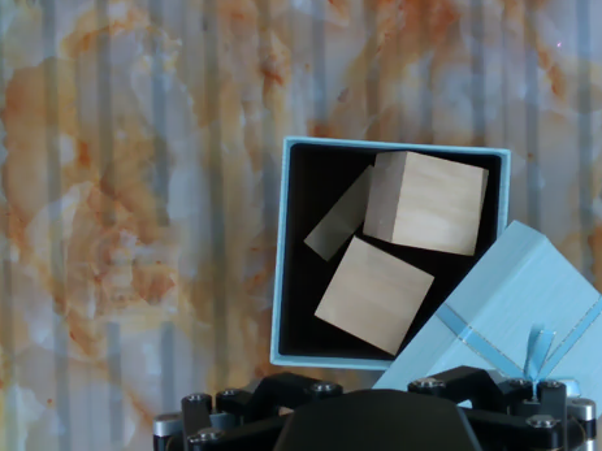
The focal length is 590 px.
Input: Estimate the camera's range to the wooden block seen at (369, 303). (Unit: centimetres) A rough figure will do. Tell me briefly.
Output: In this image, the depth of the wooden block seen at (369, 303) is roughly 39 cm.
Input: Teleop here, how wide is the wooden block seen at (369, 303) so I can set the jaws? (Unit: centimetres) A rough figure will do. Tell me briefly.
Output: Width-wise, the wooden block seen at (369, 303) comes in at 6 cm.
